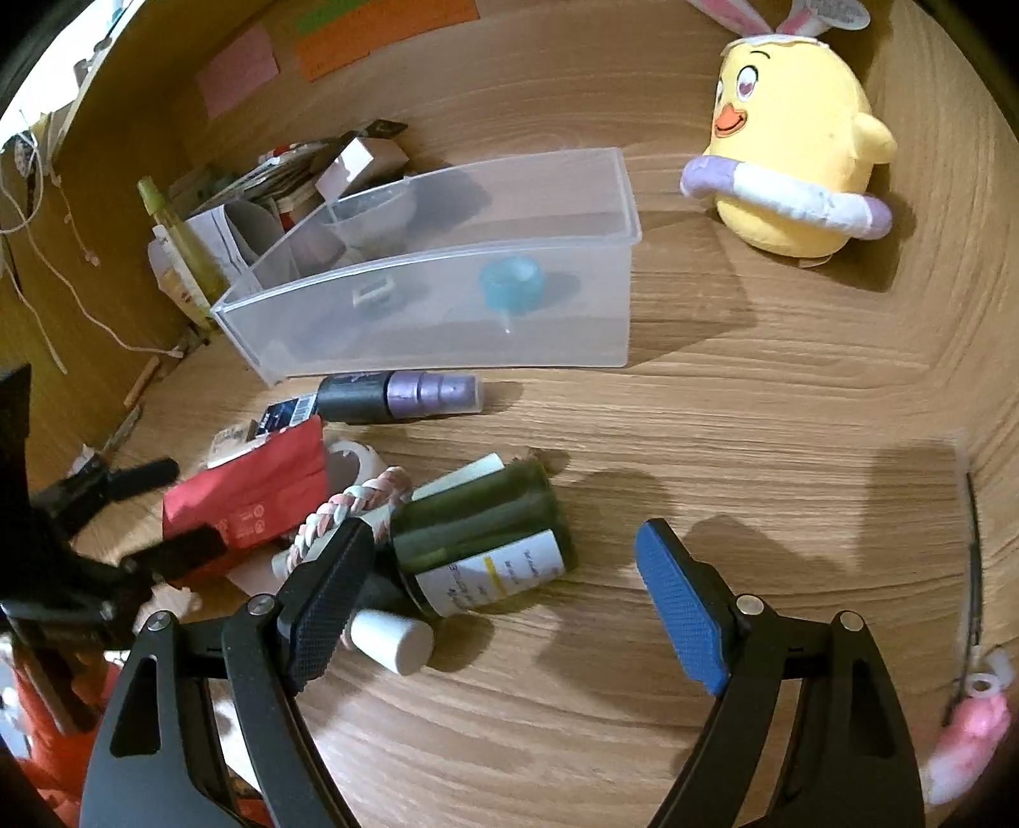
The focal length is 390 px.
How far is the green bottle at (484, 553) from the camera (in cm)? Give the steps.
Real size ≈ 3.7 cm
Edge pixels: (459, 486), (502, 598)
Size in the image = √((502 - 459)² + (598 - 486)²) = 120 px
Depth = focal length × real size / size in the image = 390 × 3.7 / 120 = 12.0 cm
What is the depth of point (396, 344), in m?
0.208
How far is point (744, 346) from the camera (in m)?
0.180
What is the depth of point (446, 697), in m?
0.113
